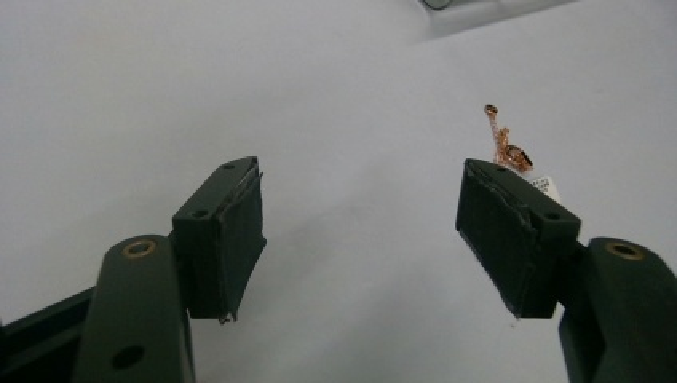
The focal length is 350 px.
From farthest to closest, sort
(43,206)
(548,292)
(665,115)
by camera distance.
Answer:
(665,115), (43,206), (548,292)

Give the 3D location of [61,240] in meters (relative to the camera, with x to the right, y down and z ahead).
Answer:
(-0.094, 0.017, 0.117)

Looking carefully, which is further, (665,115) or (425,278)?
(665,115)

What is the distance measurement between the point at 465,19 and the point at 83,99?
0.214m

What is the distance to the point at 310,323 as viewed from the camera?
12.1cm

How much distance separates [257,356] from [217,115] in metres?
0.098

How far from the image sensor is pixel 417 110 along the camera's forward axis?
0.575 feet

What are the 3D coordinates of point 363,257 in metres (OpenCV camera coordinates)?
(0.010, 0.026, 0.135)

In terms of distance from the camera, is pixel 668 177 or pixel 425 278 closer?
pixel 425 278

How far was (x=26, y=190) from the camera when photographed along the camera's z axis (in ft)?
0.398

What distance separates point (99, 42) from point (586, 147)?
25.2 cm

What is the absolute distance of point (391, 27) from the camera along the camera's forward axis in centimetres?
20.1

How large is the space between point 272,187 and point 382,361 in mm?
77

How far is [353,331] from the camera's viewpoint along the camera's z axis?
12.2 cm

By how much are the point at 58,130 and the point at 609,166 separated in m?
0.262

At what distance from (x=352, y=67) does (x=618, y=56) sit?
195 mm

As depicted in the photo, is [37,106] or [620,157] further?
[620,157]

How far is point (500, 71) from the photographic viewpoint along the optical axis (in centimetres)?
20.4

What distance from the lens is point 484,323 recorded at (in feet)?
0.436

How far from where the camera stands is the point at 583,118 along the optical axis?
200 mm

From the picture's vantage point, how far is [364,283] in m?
0.130

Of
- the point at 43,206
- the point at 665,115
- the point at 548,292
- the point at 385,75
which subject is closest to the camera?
the point at 548,292

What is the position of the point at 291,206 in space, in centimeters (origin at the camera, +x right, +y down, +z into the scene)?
(-1.8, 0.6, 13.8)
